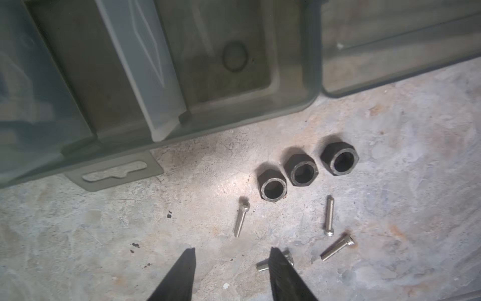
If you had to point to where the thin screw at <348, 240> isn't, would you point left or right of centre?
Left
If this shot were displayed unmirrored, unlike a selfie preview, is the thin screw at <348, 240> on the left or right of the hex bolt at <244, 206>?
Right
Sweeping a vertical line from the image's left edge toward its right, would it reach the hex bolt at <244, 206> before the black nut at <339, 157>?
Yes
